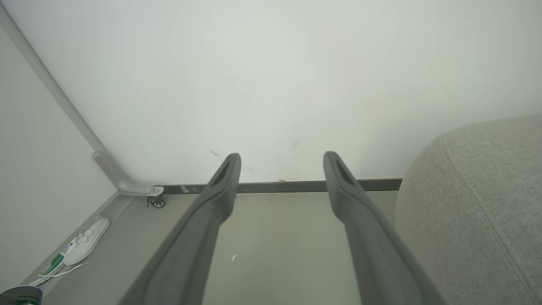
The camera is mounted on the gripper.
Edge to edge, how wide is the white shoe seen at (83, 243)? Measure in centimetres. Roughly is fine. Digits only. 7
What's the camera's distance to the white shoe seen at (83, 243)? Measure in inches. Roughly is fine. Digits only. 27
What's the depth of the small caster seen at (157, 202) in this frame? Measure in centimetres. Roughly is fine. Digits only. 78
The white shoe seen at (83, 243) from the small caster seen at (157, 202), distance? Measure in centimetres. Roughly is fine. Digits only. 25
